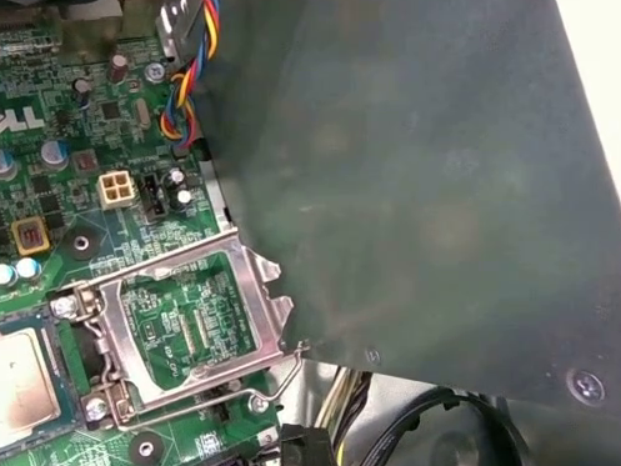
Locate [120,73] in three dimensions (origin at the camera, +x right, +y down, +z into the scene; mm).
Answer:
(-69, -58, 175)

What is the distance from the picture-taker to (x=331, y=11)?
112mm

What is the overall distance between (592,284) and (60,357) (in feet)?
0.50

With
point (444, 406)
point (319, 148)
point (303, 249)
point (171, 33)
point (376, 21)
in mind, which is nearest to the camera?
point (376, 21)

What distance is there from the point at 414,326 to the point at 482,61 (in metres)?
0.06

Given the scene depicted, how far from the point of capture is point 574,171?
2.94 inches

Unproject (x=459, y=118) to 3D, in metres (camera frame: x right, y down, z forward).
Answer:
(0.026, -0.020, 0.090)

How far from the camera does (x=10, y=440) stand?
14.4 centimetres

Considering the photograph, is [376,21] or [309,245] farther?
[309,245]

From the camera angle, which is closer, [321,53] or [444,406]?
[321,53]

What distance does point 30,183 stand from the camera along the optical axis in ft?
0.53

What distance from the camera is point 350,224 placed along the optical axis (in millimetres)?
128

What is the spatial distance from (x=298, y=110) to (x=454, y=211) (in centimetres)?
5.8

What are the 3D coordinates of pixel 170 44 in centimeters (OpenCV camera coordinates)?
(-5.6, -7.6, 19.7)

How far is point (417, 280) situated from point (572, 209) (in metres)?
0.04

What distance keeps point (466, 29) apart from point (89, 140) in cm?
13.8

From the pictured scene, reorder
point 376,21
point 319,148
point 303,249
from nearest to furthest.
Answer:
point 376,21 < point 319,148 < point 303,249

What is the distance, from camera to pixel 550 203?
7.9 cm

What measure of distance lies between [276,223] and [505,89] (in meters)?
0.10

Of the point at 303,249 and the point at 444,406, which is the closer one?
the point at 303,249

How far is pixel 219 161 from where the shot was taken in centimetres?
19.5

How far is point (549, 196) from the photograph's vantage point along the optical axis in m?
0.08

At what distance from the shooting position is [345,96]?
116 mm
